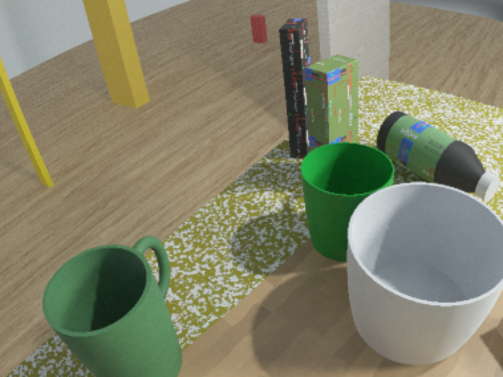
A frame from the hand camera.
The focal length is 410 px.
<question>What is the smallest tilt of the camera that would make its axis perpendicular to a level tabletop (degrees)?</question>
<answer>53 deg.</answer>
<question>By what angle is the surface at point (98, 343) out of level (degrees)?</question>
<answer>90 deg.</answer>
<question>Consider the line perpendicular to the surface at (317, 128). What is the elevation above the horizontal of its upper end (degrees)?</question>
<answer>0 deg.</answer>
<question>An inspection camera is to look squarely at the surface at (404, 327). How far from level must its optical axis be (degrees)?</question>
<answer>3 deg.</answer>
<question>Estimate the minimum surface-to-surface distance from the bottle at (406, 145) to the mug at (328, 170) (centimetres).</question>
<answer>7.6 cm.</answer>
